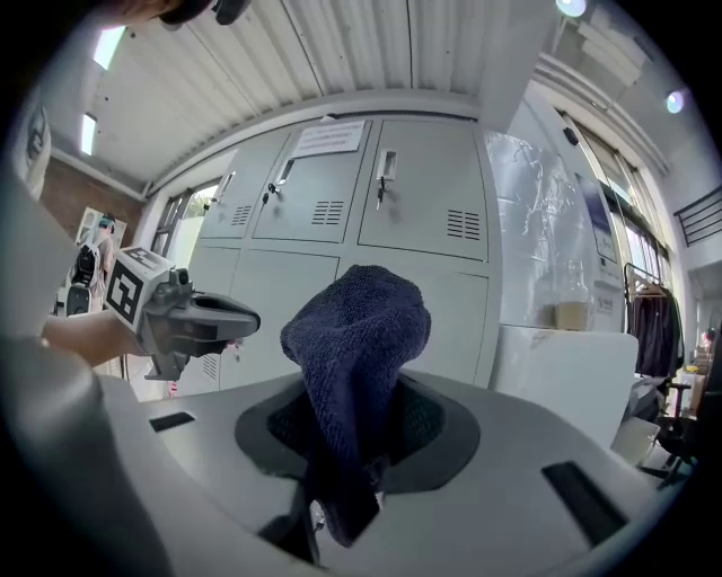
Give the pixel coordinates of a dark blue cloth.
(358, 339)
